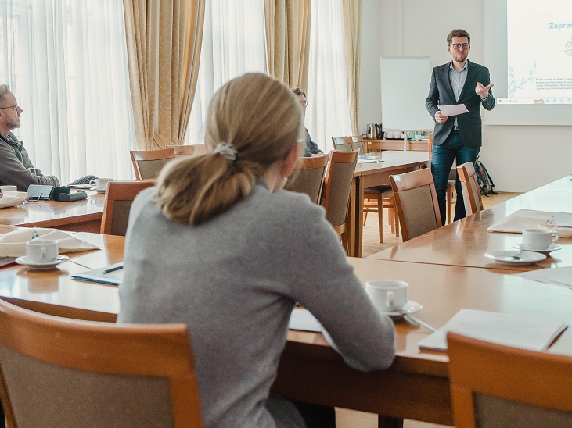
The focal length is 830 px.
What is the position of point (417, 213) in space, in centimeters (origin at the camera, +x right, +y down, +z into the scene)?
(47, 0, 296)

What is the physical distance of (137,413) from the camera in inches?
40.0

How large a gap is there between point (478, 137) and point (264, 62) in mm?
2389

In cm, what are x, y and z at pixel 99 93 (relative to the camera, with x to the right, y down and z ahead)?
(-132, -86, 581)

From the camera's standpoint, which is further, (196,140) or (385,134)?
(385,134)

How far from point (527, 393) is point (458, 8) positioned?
31.8ft

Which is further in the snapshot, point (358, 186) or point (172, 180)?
point (358, 186)

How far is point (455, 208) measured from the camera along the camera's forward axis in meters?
6.59

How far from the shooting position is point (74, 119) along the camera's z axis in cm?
564

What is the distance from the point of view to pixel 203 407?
3.77ft

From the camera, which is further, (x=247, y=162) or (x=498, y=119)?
(x=498, y=119)

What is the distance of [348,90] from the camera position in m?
9.34

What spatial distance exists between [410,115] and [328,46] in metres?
1.39

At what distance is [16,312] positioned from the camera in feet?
3.47

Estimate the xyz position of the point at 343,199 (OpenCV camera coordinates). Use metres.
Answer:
(0.32, -0.08, 4.60)

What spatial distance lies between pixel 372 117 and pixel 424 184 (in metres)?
7.22

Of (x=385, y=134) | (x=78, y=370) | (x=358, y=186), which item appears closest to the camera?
(x=78, y=370)

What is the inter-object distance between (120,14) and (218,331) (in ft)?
16.9

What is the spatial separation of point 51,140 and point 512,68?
6.27 meters

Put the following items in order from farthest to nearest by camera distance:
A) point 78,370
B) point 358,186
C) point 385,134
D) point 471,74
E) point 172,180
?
1. point 385,134
2. point 471,74
3. point 358,186
4. point 172,180
5. point 78,370

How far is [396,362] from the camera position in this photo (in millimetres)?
1301

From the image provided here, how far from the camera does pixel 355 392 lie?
4.43 feet

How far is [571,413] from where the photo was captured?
2.88 ft
